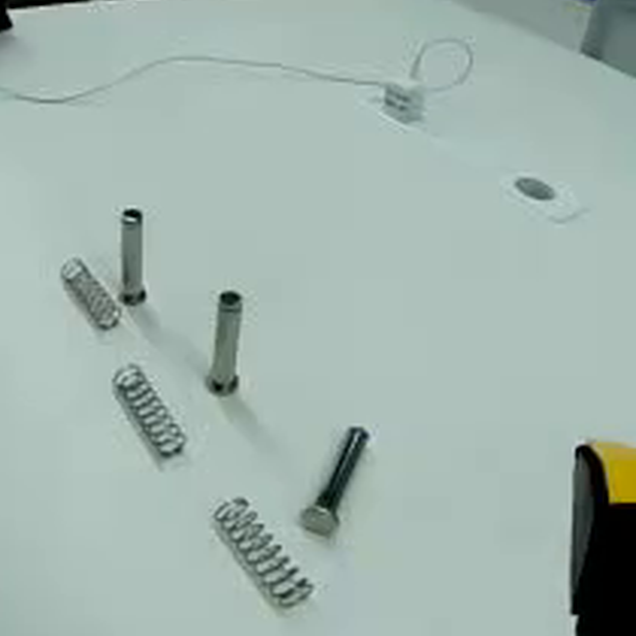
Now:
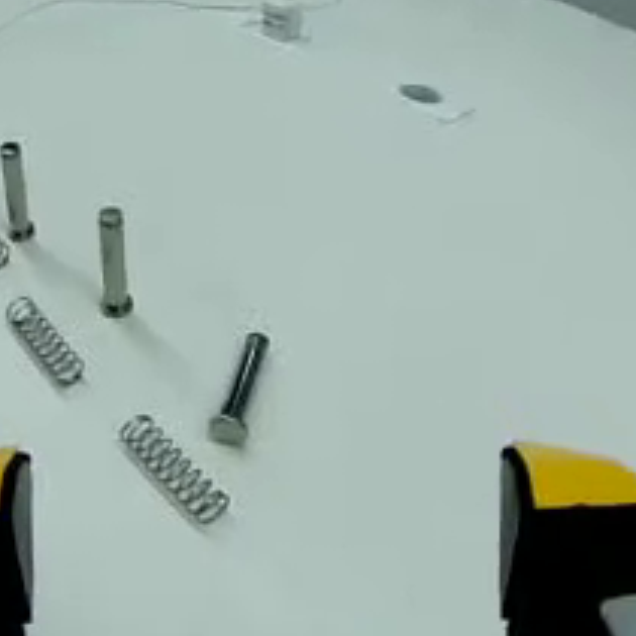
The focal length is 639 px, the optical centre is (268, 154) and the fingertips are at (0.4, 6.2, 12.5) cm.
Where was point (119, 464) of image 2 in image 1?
[211, 543]
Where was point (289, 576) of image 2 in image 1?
out of view
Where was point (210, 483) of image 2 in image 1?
[297, 570]
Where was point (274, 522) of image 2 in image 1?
[356, 612]
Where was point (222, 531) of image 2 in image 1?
[305, 616]
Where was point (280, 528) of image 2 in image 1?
[361, 618]
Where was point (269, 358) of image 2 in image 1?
[367, 454]
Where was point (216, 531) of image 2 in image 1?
[299, 616]
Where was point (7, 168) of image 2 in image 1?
[127, 233]
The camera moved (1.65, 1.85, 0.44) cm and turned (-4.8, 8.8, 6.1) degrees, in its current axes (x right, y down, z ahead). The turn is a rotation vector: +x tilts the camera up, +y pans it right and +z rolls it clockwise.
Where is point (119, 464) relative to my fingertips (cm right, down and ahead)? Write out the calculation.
Match in image 1: (211, 543)
Lens distortion: too large to triangulate
Depth by eye ≈ 22.9 cm
Right of the camera ≈ -5.9 cm
Down from the camera ≈ 12.4 cm
From the fingertips = (right, down, depth) - fingertips = (-5.9, 12.4, 22.9) - (0.4, 6.2, 12.5) = (-6.3, 6.2, 10.4) cm
Would the fingertips close on that exact spot? no
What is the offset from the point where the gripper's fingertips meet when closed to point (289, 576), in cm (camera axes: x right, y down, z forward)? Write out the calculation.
Match in image 1: out of view, so can't triangulate
Depth by eye ≈ 19.4 cm
Right of the camera ≈ 0.8 cm
Down from the camera ≈ 15.2 cm
From the fingertips = (right, down, depth) - fingertips = (0.8, 15.2, 19.4) - (0.4, 6.2, 12.5) = (0.4, 9.0, 6.9) cm
Would the fingertips close on that exact spot? no
